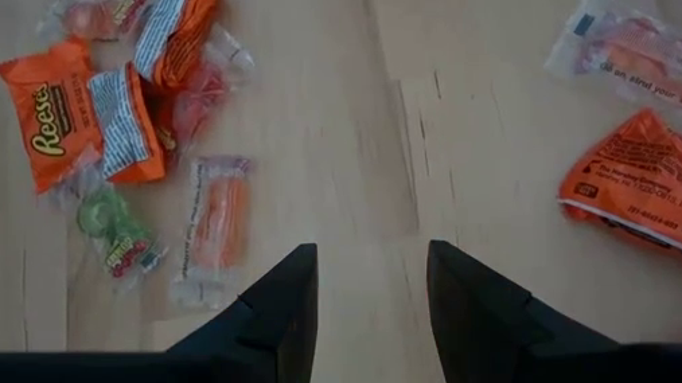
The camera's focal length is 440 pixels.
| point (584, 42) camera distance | 0.187 m |
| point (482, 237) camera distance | 0.181 m |
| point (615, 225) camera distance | 0.160 m |
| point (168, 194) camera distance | 0.219 m |
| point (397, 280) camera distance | 0.185 m |
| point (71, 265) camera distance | 0.226 m |
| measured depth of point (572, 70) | 0.186 m |
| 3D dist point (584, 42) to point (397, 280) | 0.128 m |
